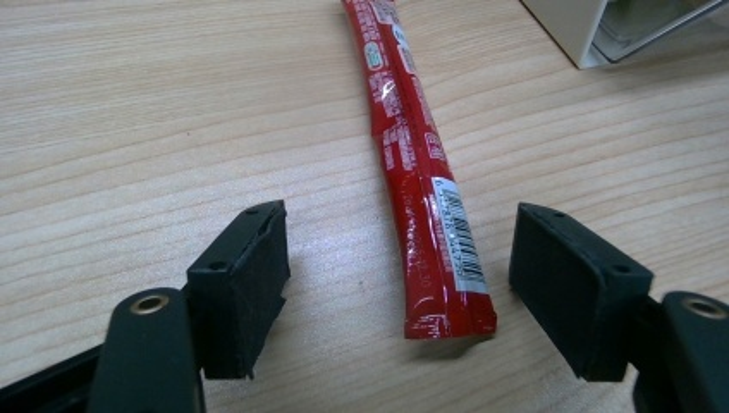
1. Depth-wise, the barcode label seen at (458,234) or the light wooden table seen at (129,129): which comes first?
the barcode label
2. Could you check which is nearer to the camera, the surface at (167,145) or the surface at (599,88)?
the surface at (167,145)
3. Order the surface at (136,64) and the surface at (141,248) by distance to the camera: which is closest?
the surface at (141,248)
4. What's the 3D distance the barcode label seen at (458,234) to the surface at (243,69)? (Unit: centimetres) Roughly is fine.
11 cm
5. How far into the scene is the surface at (243,69), counting from the camera? (Unit: centimetres) Roughly is fine.
15 cm
6. The surface at (624,28) closer than 6 cm to the lens?
no
7. How far into the scene is the surface at (329,169), counting from the camera? (Unit: centimetres) Roughly is fine.
13 cm
